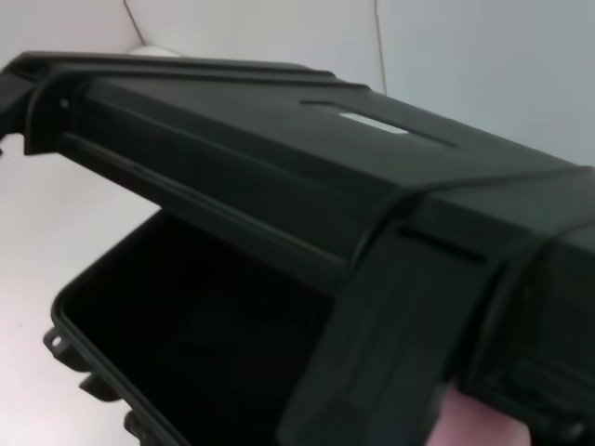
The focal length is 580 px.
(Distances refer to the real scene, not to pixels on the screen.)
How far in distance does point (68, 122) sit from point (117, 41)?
0.598m

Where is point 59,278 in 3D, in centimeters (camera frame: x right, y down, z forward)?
(-20.4, 5.6, 53.0)

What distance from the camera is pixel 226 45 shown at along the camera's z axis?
0.637m

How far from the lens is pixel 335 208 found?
0.406ft

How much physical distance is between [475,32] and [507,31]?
2.3cm

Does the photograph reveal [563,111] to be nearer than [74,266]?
Yes

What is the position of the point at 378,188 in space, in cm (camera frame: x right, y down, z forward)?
(2.0, -0.6, 12.0)

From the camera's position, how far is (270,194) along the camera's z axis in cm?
13.7

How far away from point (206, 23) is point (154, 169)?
1.681 feet

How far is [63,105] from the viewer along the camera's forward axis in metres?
0.197

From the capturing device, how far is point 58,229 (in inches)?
22.83

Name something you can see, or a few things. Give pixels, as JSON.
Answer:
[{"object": "peach", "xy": [473, 422]}]

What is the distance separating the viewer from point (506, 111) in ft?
1.420

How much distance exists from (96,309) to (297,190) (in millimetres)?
275

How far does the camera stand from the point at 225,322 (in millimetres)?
405

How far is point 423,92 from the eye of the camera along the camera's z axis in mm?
477

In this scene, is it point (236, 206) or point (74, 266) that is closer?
point (236, 206)

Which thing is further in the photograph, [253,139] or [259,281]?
[259,281]
